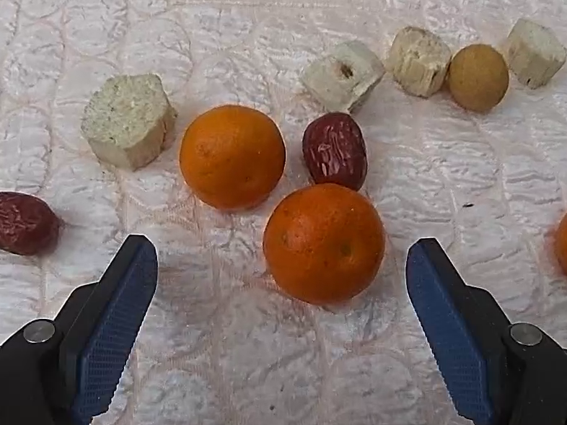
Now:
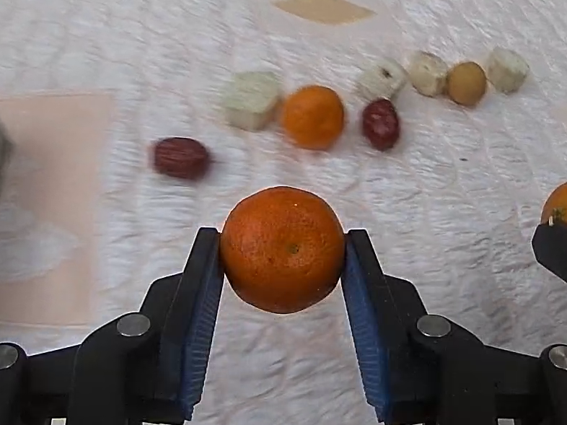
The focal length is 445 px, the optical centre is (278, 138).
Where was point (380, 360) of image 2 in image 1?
on the gripper
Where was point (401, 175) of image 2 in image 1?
hidden
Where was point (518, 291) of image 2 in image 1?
hidden
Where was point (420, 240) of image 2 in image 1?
[386, 357]
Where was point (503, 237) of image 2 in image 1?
hidden
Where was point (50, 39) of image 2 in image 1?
out of view
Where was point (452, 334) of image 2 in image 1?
on the gripper
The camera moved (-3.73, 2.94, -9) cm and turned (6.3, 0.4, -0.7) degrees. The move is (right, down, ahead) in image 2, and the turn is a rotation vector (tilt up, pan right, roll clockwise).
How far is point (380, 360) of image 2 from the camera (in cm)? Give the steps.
Same point in image 1: it moves with the camera, so can't triangulate
Depth ≈ 7.2 cm
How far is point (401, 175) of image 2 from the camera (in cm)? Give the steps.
Same point in image 1: hidden, so can't triangulate
Depth ≈ 22.4 cm
